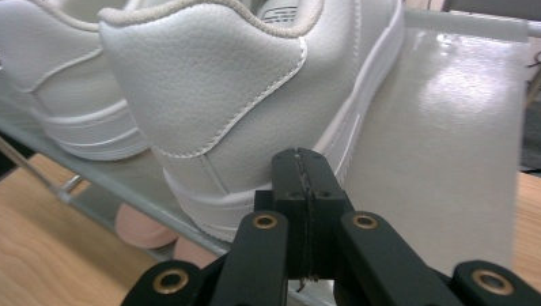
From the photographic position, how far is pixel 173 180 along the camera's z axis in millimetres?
107

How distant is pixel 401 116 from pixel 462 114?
3.7 cm

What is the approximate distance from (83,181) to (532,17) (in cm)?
175.6

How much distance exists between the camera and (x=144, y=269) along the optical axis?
1.087 ft

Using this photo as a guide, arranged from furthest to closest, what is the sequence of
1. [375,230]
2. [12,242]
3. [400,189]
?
[12,242] > [400,189] > [375,230]

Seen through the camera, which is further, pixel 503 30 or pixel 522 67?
pixel 503 30

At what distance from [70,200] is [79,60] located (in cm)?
33.0

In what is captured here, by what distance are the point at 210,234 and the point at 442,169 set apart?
0.415 ft

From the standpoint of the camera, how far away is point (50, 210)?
15.74 inches

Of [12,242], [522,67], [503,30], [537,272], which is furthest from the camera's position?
[12,242]

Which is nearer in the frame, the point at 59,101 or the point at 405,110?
the point at 59,101

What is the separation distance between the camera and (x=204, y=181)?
9.7cm

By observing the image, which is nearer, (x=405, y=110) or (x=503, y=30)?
(x=405, y=110)

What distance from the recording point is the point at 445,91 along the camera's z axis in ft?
0.65

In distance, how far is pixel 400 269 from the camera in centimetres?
5.5

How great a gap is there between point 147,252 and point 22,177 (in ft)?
0.87

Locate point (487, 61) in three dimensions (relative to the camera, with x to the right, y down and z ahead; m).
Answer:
(0.157, -0.066, 0.212)

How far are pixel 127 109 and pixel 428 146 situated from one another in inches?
6.83

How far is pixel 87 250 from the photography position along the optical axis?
1.162 feet

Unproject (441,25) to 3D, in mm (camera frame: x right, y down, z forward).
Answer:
(142, -107, 245)

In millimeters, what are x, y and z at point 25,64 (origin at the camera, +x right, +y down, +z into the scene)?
(-117, -42, 140)

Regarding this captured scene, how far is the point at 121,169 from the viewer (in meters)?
0.18

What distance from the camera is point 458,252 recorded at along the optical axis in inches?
5.10
